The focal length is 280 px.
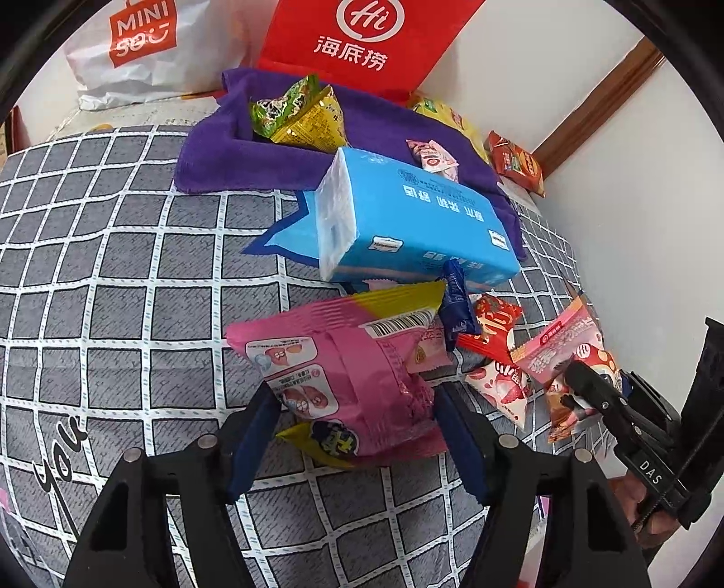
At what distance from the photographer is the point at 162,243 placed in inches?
5.66

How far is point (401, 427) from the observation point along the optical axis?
0.113 metres

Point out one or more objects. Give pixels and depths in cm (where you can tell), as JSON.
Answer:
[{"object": "pink puffed bag", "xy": [343, 362], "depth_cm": 10.9}, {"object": "checked bedspread", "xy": [113, 271]}]

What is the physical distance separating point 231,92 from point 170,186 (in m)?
0.139

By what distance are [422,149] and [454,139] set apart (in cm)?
12.7

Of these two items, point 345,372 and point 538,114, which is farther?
point 538,114

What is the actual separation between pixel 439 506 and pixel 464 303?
0.446ft

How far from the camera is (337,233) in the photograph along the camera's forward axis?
0.164 meters

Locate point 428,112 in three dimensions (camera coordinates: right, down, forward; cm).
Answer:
(11.5, -32.5, 35.1)

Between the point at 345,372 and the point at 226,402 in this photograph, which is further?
the point at 226,402

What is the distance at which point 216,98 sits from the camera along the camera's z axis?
231 millimetres

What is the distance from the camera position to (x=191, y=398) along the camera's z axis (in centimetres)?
12.0

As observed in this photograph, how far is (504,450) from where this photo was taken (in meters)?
0.067

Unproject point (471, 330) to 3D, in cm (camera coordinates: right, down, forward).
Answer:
(6.8, 1.0, 15.8)

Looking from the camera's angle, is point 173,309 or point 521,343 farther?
point 521,343

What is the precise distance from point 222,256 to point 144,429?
115 mm

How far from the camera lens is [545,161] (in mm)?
537

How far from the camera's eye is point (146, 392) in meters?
0.109
